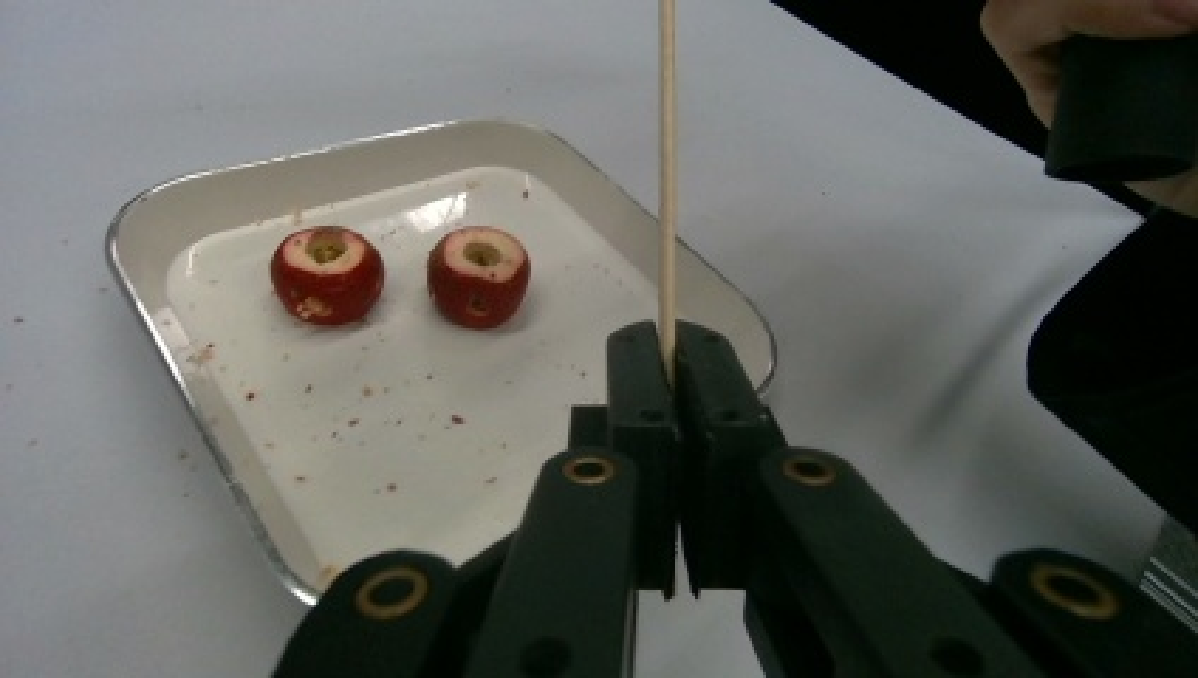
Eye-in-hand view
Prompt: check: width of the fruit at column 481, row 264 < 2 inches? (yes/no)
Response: Yes.

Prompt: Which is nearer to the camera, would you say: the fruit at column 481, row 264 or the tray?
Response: The tray.

